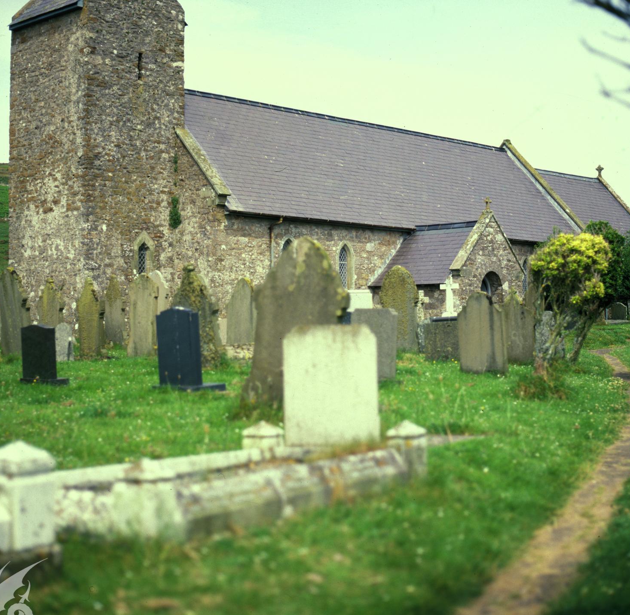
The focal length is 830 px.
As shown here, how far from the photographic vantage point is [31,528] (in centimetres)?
536

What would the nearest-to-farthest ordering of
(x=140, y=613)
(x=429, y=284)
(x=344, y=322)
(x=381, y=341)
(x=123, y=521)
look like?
(x=140, y=613) → (x=123, y=521) → (x=381, y=341) → (x=344, y=322) → (x=429, y=284)

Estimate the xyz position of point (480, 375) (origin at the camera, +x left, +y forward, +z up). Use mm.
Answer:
(-3331, 16714, -1364)

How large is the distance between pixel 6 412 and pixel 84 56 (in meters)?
17.0

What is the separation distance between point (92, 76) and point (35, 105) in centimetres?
270

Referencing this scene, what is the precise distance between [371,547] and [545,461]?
3.84m

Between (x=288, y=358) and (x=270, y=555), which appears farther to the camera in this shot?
(x=288, y=358)

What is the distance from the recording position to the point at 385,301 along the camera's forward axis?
22759 mm

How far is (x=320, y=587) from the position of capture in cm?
521

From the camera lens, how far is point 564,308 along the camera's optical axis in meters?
17.5

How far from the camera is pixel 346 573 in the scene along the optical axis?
17.9 feet

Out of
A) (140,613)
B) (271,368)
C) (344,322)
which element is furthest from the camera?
(344,322)

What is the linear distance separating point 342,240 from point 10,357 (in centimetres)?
1443

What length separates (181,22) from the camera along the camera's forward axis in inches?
1099

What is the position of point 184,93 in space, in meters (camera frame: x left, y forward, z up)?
(4.55, 29.04, 7.45)

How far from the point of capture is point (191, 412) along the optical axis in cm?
1112

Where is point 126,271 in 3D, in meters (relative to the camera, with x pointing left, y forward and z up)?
(5.97, 26.53, 1.15)

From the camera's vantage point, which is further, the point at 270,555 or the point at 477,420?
the point at 477,420

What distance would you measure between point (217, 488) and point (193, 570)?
818 millimetres

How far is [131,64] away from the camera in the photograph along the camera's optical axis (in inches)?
1047

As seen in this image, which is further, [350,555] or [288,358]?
[288,358]

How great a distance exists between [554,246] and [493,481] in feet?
39.0

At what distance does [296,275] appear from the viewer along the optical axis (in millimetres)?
10100
